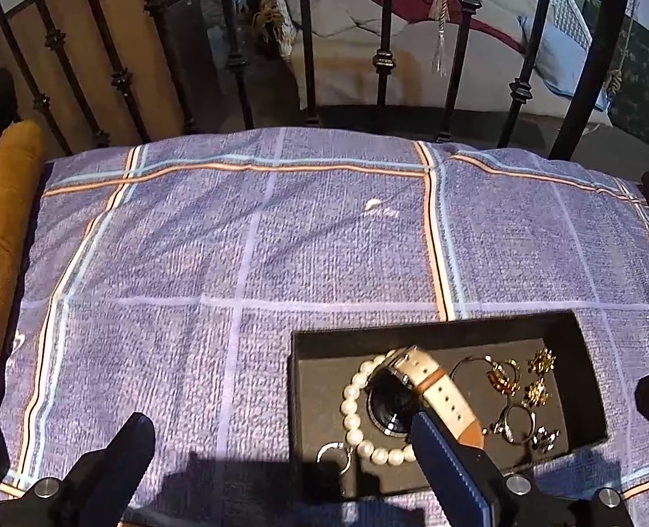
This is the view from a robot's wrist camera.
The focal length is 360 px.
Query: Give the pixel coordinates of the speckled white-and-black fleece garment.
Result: not in view
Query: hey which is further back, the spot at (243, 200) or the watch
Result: the spot at (243, 200)
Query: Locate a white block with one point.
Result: not visible
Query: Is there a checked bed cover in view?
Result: yes
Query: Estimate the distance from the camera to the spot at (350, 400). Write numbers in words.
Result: twenty centimetres
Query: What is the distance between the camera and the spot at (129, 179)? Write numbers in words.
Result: thirty-three centimetres
